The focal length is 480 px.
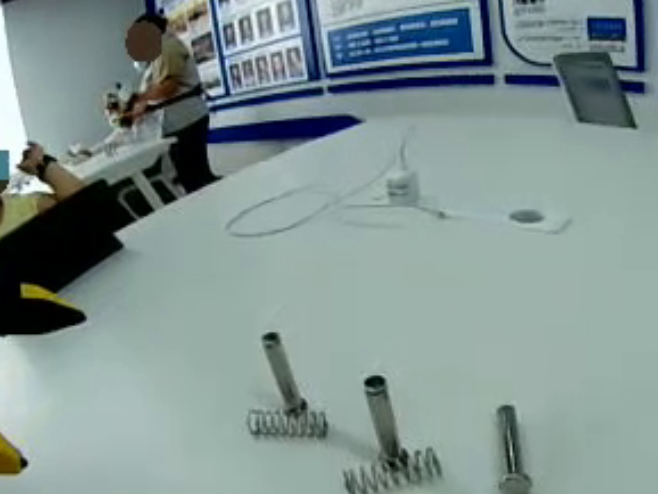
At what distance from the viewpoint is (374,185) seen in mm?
722

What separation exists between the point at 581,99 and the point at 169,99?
2090 mm

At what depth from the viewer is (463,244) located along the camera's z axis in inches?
18.71

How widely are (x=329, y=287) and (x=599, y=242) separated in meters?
0.272

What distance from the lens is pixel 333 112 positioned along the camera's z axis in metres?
3.146

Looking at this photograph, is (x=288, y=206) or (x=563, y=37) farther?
(x=563, y=37)

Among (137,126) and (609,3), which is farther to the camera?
(137,126)

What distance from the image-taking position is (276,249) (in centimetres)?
57.0

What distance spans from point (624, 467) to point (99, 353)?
18.32 inches

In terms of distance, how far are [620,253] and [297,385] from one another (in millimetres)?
322

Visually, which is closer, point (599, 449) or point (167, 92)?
point (599, 449)

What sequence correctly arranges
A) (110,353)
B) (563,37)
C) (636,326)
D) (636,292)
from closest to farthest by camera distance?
(636,326) → (636,292) → (110,353) → (563,37)

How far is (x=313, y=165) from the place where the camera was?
0.934 metres

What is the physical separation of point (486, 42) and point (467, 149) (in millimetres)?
1662

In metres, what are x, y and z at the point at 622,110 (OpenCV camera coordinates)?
(0.903, -0.481, 1.288)

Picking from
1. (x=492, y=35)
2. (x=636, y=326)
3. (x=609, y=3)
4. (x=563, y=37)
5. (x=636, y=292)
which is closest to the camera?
(x=636, y=326)

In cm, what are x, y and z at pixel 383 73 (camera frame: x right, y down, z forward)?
(27.9, -103.7, 272.3)

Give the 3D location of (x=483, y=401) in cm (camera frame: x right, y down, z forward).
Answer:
(9.2, 9.4, 26.7)

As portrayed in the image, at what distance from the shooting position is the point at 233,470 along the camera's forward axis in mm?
264

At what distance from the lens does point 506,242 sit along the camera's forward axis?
0.459m

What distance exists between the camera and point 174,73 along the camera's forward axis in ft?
8.126

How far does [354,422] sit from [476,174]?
1.672 feet

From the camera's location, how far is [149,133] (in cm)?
253.2
